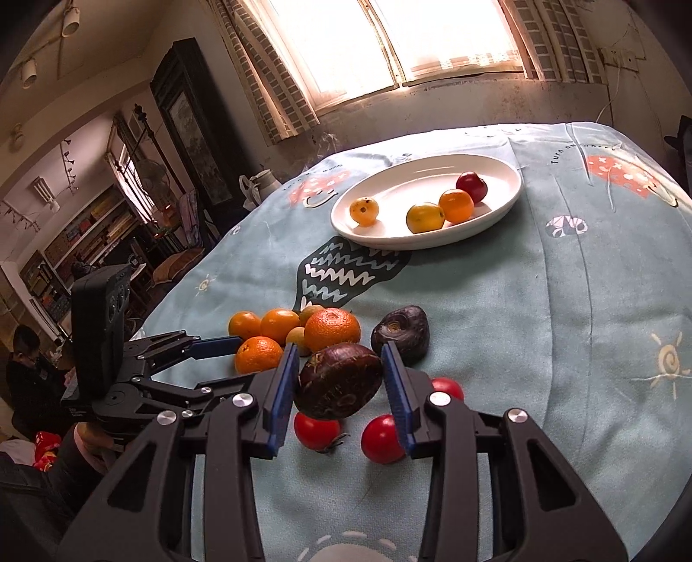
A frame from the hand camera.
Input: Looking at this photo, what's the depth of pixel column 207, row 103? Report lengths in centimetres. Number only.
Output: 123
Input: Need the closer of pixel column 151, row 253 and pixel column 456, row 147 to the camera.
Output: pixel column 456, row 147
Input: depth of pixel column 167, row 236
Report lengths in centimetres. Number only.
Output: 279
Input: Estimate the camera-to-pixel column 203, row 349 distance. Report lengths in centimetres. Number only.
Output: 22
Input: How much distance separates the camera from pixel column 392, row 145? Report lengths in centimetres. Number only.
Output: 61
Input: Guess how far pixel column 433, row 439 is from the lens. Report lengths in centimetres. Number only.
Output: 6
